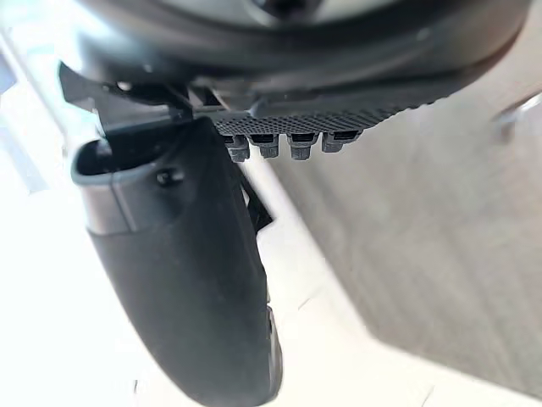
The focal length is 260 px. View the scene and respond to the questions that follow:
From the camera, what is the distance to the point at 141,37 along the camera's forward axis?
4.4 centimetres

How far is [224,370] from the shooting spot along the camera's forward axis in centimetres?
6.5

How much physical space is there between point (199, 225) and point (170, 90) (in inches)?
1.13

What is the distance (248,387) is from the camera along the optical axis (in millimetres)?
71

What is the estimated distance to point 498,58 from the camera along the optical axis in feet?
0.180

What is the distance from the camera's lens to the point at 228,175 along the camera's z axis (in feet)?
0.207

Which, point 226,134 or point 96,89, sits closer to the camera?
point 96,89

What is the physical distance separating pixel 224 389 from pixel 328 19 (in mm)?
87

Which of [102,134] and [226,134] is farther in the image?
[226,134]

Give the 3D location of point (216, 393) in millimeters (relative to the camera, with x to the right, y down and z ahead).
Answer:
(-15, 49, 67)

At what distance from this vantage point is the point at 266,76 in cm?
5.2

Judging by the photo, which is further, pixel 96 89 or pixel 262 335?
pixel 262 335

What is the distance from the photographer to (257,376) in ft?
0.235

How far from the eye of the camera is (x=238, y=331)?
0.212 feet

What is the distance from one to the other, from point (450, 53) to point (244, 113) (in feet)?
0.160

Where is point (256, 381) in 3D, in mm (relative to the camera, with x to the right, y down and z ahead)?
(-5, 48, 72)

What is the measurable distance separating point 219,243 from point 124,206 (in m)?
0.021

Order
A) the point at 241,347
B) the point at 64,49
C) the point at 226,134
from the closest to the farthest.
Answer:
the point at 64,49, the point at 241,347, the point at 226,134

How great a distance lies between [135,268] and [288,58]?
51mm

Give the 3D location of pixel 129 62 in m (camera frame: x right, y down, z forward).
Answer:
(-0.027, -0.026, 0.047)

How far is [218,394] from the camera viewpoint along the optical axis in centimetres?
6.7

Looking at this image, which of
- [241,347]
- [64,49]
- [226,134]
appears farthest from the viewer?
[226,134]

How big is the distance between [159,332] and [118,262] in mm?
19
